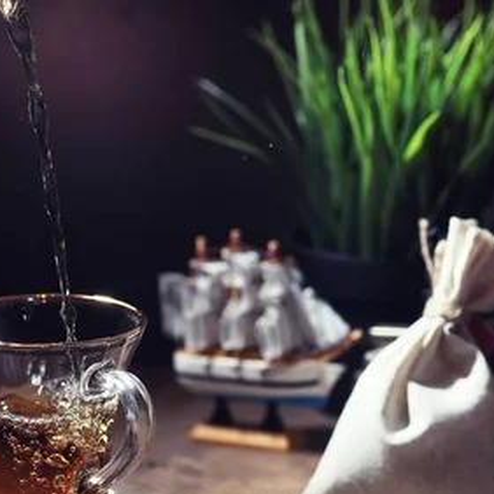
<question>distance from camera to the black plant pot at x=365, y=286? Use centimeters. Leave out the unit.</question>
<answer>107</answer>
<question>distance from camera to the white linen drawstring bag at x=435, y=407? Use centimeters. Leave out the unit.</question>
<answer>97</answer>
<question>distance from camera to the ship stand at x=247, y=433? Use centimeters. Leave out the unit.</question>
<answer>107</answer>
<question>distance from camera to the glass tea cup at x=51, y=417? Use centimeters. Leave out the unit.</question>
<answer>89</answer>
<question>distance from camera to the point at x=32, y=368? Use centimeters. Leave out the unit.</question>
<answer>89</answer>
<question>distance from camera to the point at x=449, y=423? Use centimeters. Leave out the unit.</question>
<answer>96</answer>
